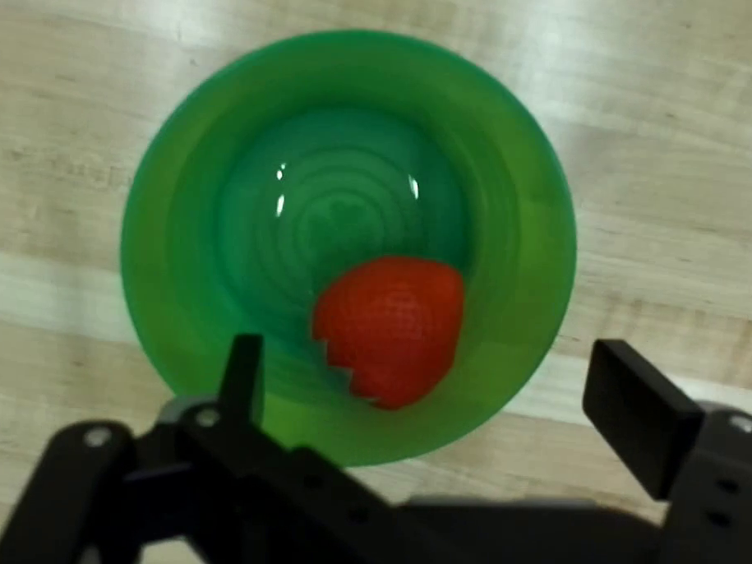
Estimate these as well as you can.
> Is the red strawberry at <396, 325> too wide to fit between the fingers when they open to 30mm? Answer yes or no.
Yes.
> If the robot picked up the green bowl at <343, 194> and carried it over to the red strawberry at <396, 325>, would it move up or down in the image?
Down.
